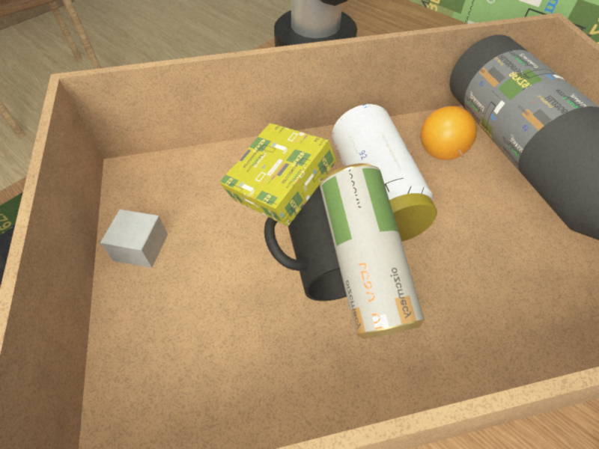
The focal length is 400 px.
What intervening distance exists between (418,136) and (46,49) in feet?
7.085

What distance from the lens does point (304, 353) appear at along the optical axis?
14.34 inches

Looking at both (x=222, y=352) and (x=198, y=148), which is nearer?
(x=222, y=352)

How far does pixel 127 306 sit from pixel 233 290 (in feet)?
0.339

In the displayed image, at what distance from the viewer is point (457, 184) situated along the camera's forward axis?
48.5 cm

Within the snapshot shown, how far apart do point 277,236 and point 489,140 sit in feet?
1.042

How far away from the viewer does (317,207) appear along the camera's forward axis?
0.381m

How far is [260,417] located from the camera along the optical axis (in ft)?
1.092

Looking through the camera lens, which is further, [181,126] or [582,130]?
[181,126]

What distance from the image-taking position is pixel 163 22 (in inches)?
83.97

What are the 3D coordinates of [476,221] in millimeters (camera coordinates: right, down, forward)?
(201, -4, 453)

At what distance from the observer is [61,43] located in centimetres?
200.6

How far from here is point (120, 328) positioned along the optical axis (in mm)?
378

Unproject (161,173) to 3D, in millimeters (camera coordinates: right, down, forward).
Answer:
(-172, -64, 495)

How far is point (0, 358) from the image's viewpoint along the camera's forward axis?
0.246 metres

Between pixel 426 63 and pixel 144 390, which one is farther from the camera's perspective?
pixel 426 63

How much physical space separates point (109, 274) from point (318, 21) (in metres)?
0.463
